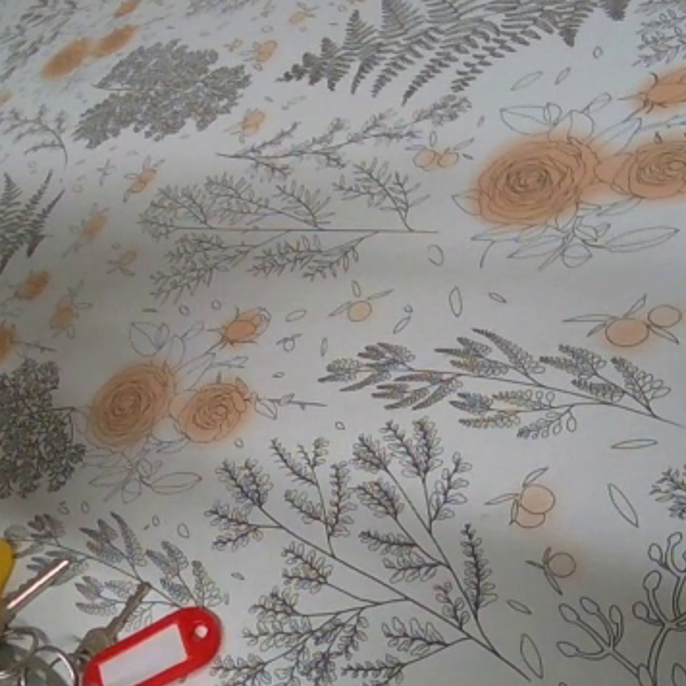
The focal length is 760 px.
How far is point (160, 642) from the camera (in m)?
0.241
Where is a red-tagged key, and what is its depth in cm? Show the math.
Location: (178, 646)
Edges: (137, 633), (164, 684)
Span in the image = √((164 − 137)² + (684 − 633)²) = 58 px
True span ≈ 1.9 cm
Depth = focal length × true span / span in the image = 760 × 1.9 / 58 = 24.9 cm
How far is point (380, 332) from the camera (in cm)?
26.7
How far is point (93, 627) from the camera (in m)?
0.258
